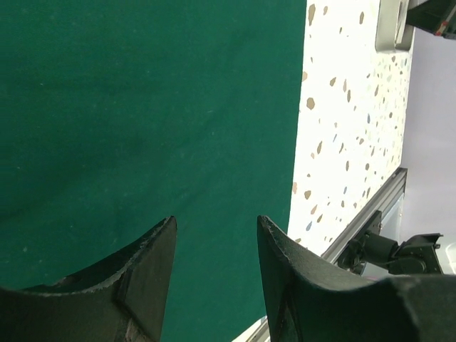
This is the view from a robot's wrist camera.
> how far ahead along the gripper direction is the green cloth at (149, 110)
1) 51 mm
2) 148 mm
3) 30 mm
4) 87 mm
4
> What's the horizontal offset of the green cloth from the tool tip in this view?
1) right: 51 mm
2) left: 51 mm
2
